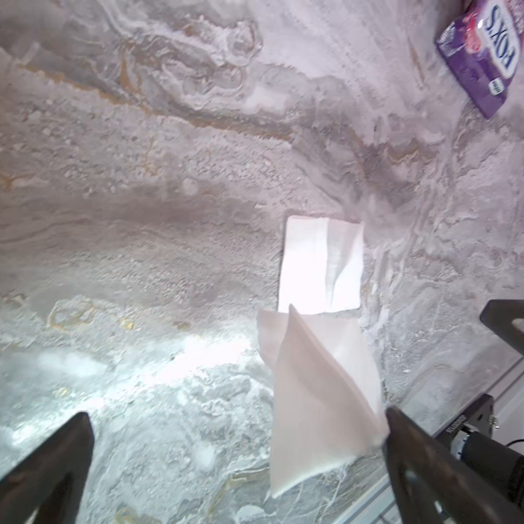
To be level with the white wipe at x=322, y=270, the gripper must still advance 15.3 centimeters.
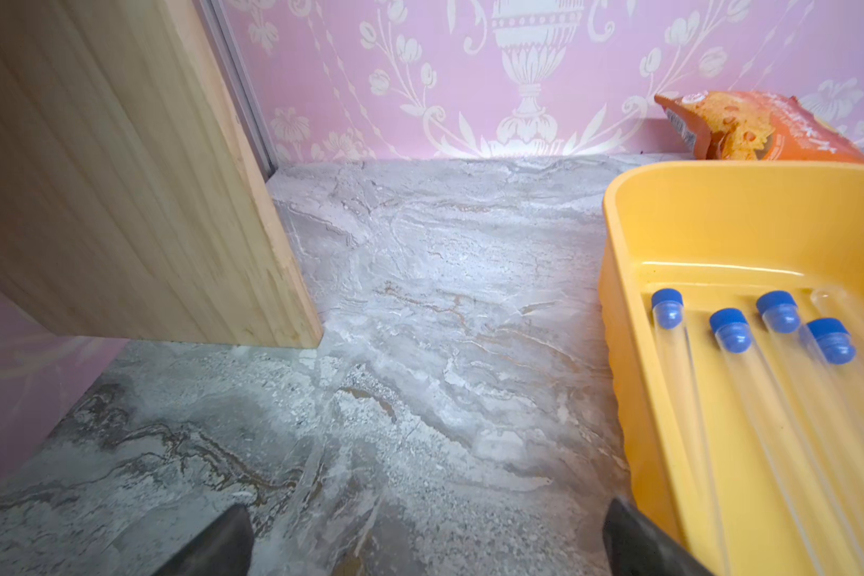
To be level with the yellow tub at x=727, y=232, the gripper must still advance 16.6 centimeters.
